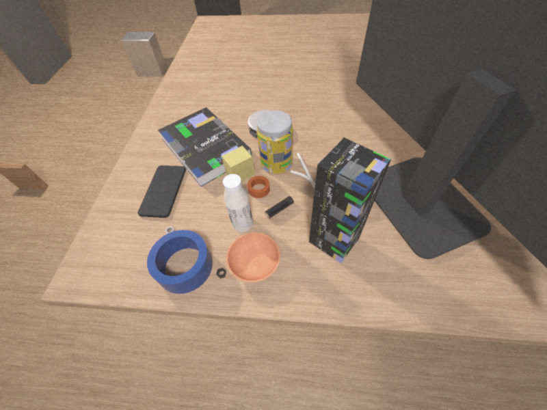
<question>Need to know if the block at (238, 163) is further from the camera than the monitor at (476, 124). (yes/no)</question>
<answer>yes</answer>
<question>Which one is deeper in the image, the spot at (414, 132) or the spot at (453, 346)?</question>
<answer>the spot at (453, 346)</answer>
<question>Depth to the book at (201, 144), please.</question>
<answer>0.691 meters</answer>
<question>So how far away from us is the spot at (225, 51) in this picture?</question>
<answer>1.011 meters</answer>
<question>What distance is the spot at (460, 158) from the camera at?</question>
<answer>0.442 meters</answer>
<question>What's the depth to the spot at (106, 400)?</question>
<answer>1.121 meters</answer>
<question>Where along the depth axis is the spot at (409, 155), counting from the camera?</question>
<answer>0.680 meters</answer>
